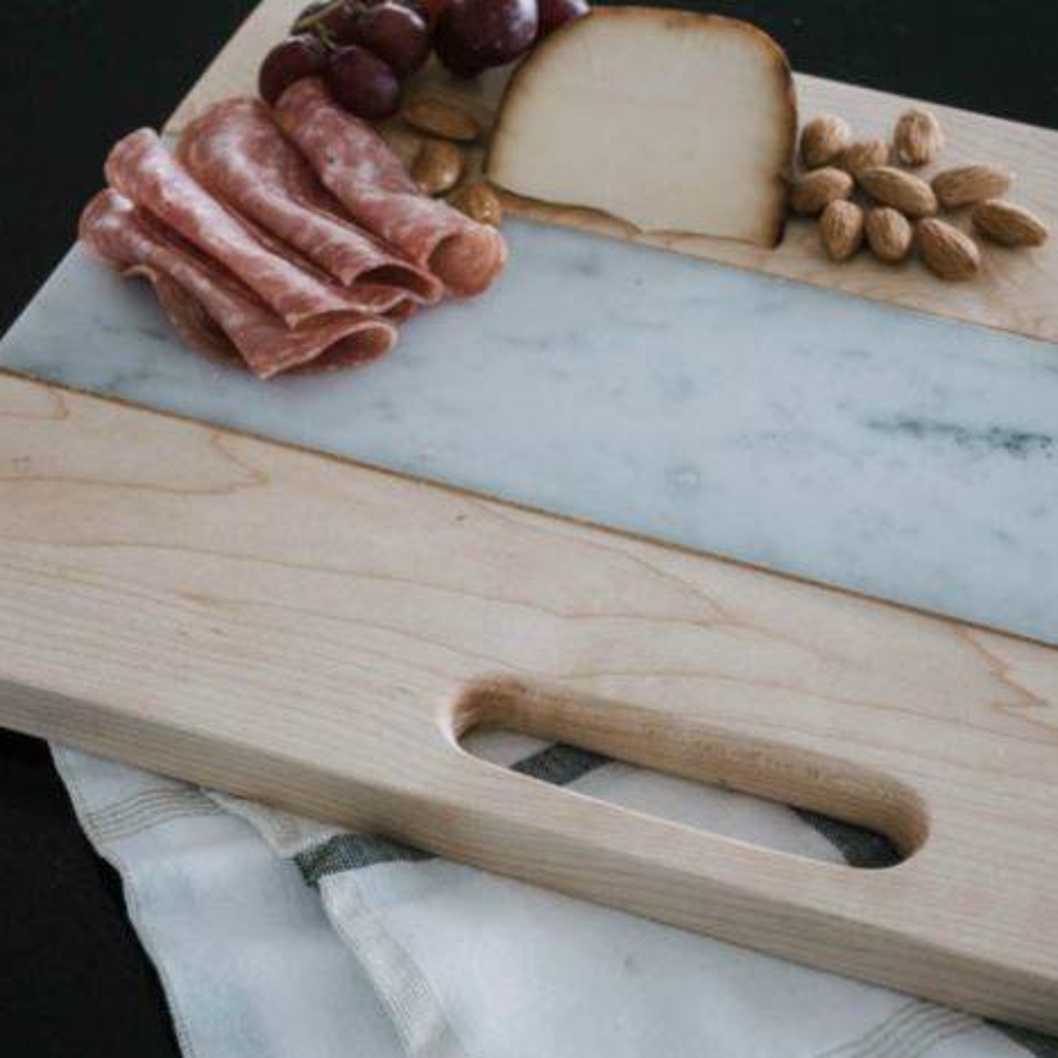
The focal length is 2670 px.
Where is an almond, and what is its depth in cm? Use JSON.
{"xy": [970, 184], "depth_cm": 79.7}
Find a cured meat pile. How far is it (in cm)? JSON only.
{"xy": [284, 234], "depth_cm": 76.5}
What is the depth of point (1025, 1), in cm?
96.3
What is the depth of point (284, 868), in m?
0.674
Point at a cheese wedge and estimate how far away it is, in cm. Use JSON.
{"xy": [653, 123], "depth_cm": 79.1}
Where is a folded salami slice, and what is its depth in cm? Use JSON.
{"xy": [223, 297], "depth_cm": 74.8}
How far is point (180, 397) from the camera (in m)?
0.742
